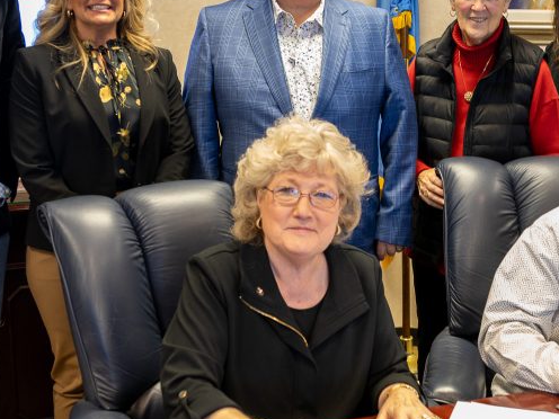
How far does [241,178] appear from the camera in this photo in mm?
1761

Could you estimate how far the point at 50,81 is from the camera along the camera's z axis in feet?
7.85

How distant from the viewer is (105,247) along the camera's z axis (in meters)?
1.80

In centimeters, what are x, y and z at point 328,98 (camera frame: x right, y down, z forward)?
(13, -30, 252)

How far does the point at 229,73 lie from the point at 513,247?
3.10 ft

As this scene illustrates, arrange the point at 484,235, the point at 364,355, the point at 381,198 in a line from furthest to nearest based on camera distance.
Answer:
the point at 381,198 > the point at 484,235 > the point at 364,355

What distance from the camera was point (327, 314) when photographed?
1702mm

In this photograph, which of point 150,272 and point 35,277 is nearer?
point 150,272

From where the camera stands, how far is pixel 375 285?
178cm

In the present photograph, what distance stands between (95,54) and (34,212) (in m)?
0.44

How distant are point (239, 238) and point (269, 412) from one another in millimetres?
325

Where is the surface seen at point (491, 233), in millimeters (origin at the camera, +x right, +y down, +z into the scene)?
(493, 56, 2178)

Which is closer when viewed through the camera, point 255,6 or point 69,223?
point 69,223

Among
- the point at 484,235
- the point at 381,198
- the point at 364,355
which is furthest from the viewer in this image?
the point at 381,198

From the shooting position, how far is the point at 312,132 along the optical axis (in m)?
1.75

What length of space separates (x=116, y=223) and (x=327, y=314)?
17.8 inches

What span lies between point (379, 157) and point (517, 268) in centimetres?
106

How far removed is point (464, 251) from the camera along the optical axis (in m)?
2.18

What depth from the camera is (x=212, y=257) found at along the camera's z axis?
1712 millimetres

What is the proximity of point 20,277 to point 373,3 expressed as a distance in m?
1.85

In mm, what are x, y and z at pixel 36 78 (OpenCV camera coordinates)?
(-612, -331, 2403)

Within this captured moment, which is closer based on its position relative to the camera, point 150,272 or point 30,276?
point 150,272

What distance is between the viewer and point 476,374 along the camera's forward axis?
6.42 ft
